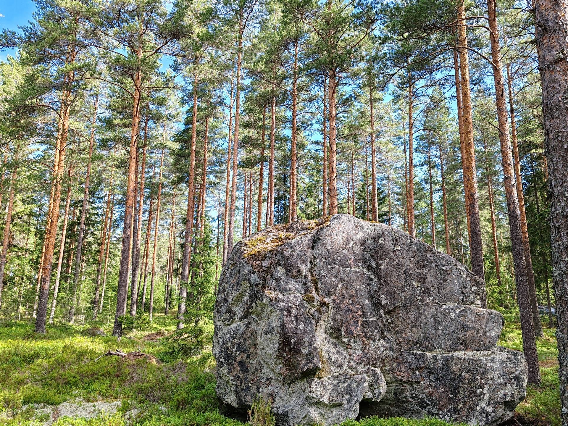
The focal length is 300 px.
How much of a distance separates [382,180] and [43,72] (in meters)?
28.2

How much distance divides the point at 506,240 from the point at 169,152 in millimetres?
37102

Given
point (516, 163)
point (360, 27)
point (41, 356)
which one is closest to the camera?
point (41, 356)

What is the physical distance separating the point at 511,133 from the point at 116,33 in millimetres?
19077

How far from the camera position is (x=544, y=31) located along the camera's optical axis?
3922mm

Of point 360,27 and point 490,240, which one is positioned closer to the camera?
point 360,27

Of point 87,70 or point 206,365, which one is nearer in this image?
point 206,365

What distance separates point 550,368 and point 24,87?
2200 cm

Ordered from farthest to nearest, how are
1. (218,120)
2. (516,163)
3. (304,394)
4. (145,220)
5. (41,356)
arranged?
1. (145,220)
2. (218,120)
3. (516,163)
4. (41,356)
5. (304,394)

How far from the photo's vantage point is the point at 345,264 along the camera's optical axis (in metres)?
6.13

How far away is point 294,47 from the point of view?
14.4m

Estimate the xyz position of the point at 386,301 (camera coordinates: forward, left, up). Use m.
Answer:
(5.98, -2.06, -1.78)

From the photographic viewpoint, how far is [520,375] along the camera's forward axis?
5.59 m

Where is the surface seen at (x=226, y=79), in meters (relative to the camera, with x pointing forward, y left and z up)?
(17.33, 3.36, 7.77)

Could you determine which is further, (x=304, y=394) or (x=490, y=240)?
(x=490, y=240)

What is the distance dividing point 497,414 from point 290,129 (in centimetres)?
2080

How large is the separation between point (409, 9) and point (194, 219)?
76.1ft

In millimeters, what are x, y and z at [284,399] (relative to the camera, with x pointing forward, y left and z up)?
(5266, -3, -3292)

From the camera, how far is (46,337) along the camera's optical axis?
1231 cm

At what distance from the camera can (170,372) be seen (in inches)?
306

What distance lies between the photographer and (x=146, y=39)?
12.5 m

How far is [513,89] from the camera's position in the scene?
666 inches

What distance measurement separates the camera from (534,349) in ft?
25.0
